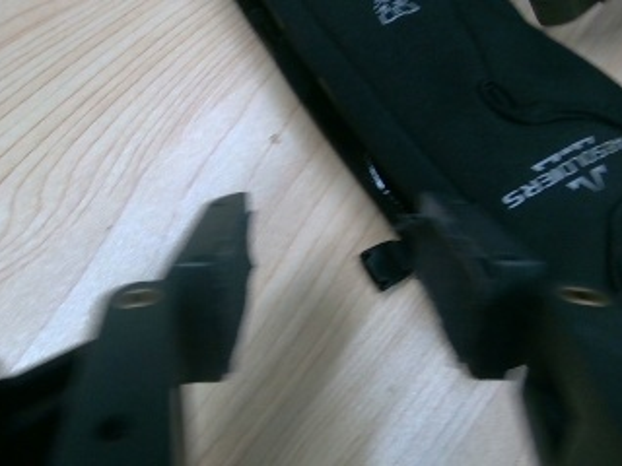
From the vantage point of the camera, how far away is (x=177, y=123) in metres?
0.150

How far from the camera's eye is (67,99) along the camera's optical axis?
0.147 metres

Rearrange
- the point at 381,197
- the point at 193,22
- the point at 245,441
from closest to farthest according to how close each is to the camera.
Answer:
the point at 245,441, the point at 381,197, the point at 193,22

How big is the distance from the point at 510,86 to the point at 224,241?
0.115m

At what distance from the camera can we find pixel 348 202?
14.6 cm

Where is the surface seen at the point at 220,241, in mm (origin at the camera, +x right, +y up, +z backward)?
(-18, -2, -85)

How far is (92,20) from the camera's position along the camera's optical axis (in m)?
0.163

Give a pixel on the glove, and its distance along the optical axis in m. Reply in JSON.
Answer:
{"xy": [516, 117], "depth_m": 0.137}

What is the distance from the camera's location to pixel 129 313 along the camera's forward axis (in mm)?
67

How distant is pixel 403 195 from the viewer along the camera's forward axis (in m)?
0.130

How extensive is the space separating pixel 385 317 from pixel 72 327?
0.303 ft

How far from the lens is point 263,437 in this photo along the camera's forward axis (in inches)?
4.51

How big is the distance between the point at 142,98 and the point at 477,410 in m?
0.152

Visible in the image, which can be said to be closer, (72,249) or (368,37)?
(72,249)

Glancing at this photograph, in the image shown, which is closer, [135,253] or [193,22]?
[135,253]

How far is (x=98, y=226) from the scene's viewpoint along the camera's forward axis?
131 mm

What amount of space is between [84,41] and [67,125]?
39 millimetres

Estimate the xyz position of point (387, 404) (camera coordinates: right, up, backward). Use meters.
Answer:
(0.022, -0.050, -0.122)
